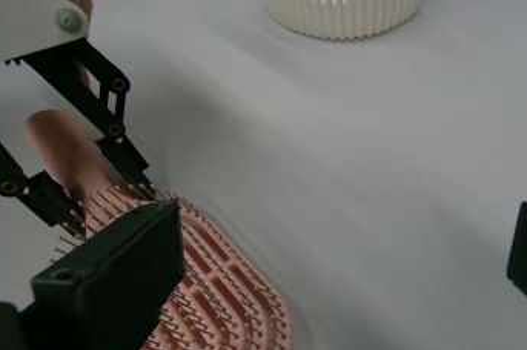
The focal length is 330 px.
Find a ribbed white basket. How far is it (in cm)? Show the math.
Position in the image: (331, 19)
Edge pixels: (275, 19), (406, 19)
Apparent span = 406 - 275 = 131 px
True span ≈ 10.6 cm
Distance = focal length · true span / apparent span = 330 · 10.6 / 131 = 26.7 cm
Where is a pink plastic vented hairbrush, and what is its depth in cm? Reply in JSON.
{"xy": [225, 326], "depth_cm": 13.7}
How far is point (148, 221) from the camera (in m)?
0.075
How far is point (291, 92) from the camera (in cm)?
23.4
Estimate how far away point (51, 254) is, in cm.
18.4
